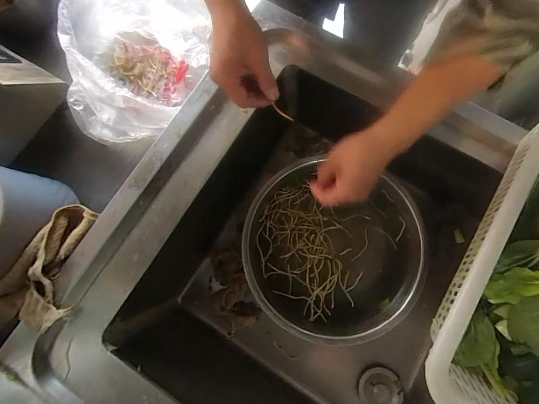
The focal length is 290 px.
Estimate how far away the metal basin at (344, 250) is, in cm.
58.5
